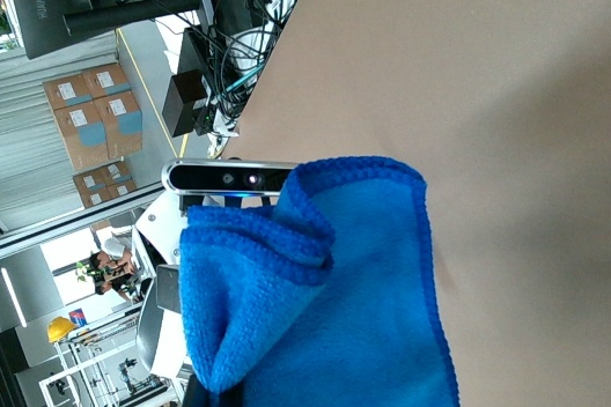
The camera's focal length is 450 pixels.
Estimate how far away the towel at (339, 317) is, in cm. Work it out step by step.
Real span: about 9.7 cm
Edges: (187, 342), (436, 302)
Span in pixels = sqrt((436 - 187)^2 + (342 - 302)^2) = 252 px
Distance from the camera = focal length * real span / span in pixels = 450 * 9.7 / 252 = 17.3 cm
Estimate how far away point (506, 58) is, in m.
0.46
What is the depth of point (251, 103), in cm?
102.4
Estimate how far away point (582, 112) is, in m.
0.41
